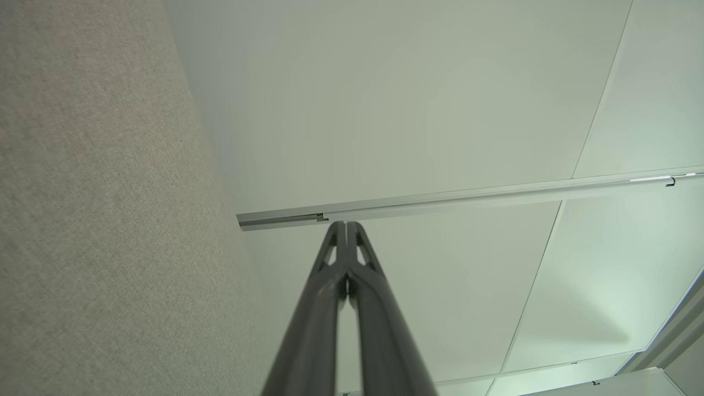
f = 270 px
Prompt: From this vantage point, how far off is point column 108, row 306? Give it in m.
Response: 0.17 meters

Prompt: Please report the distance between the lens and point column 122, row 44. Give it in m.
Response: 0.21 meters

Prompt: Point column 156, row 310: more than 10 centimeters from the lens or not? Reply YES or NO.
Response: YES

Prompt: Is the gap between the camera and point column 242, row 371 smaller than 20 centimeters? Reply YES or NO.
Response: NO

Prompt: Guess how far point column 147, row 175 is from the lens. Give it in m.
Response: 0.23 meters

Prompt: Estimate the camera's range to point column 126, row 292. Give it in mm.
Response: 187 millimeters

